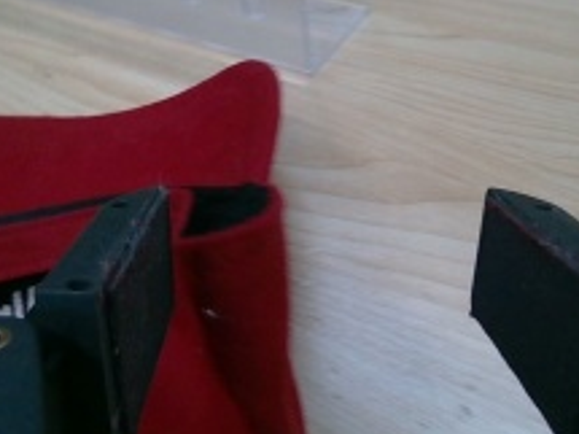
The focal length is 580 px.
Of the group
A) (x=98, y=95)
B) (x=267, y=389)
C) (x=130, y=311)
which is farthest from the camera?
(x=98, y=95)

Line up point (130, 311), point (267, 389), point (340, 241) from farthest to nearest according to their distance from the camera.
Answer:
point (340, 241) > point (267, 389) > point (130, 311)

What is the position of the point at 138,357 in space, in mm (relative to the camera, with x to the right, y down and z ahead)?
(-21, 20, 81)

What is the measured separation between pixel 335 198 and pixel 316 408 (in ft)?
0.29

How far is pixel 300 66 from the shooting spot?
286 mm

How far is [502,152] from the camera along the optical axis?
0.24 meters

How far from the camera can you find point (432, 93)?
0.27 metres

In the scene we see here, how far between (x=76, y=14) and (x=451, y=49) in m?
0.22

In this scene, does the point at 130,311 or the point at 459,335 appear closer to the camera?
the point at 130,311

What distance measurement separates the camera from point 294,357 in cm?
19.4

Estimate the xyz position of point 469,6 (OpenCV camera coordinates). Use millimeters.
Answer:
(97, -113, 313)

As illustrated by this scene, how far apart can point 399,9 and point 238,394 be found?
0.766 feet

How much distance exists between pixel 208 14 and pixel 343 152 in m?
0.11

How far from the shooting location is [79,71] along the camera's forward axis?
31.2 cm

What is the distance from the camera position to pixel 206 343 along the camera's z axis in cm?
17.7

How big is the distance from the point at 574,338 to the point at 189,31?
11.01 inches

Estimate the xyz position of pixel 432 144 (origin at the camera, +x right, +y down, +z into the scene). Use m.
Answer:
(0.061, -0.031, 0.250)

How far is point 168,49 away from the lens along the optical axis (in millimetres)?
315

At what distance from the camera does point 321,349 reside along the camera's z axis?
0.638 feet

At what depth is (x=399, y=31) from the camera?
30.5 centimetres

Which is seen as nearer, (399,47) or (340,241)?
(340,241)

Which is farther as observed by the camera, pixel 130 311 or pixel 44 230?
pixel 44 230

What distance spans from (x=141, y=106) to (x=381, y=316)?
0.16 meters
